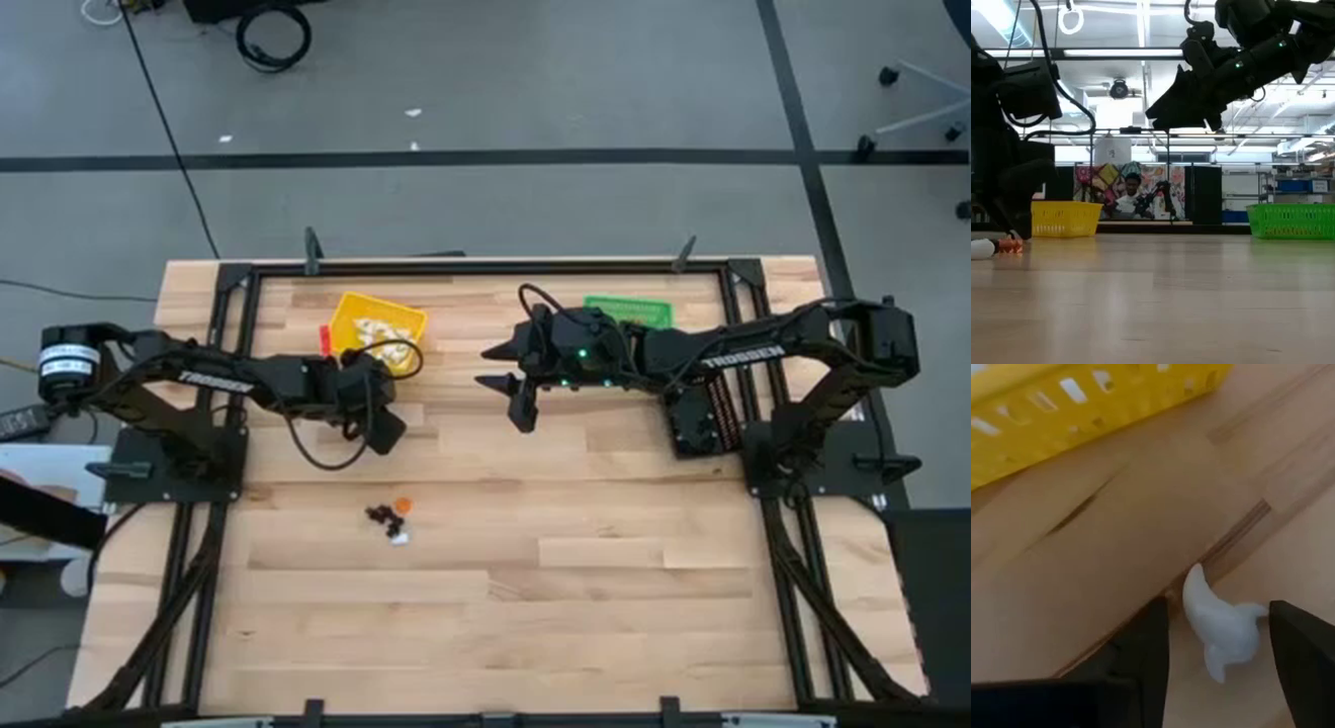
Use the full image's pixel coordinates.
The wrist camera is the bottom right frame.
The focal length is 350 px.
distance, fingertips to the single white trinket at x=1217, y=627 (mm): 10
